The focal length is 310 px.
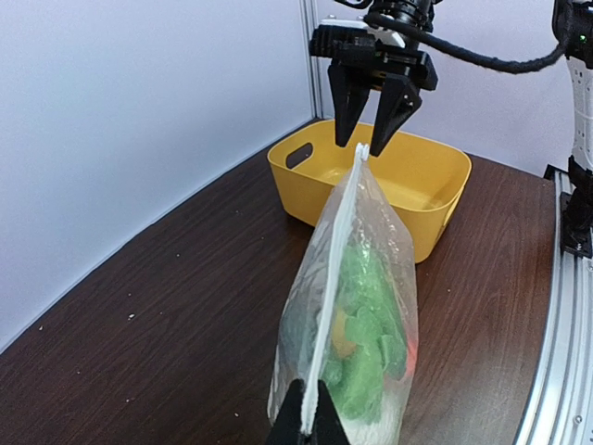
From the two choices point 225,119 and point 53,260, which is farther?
point 225,119

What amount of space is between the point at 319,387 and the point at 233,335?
333mm

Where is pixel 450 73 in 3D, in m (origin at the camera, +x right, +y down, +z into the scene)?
(0.362, -0.390, 0.645)

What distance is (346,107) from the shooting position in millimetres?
274

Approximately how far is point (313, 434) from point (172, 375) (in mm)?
357

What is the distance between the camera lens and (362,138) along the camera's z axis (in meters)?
0.583

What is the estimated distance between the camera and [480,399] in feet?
0.927

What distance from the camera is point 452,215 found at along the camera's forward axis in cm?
52.0

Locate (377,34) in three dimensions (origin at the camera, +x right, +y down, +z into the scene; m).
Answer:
(0.063, -0.168, 0.225)

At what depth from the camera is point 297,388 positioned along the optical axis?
8.3 cm

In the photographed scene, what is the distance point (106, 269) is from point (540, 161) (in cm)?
101.8

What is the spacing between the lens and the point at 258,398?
0.322 meters

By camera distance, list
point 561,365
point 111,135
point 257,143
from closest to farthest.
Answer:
1. point 561,365
2. point 111,135
3. point 257,143

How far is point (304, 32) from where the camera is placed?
0.793 meters

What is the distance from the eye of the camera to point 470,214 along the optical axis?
0.518 meters

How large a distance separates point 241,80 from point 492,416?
804 millimetres

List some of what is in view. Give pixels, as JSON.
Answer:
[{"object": "zipper", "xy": [335, 269]}]

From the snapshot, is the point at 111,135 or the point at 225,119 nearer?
the point at 111,135
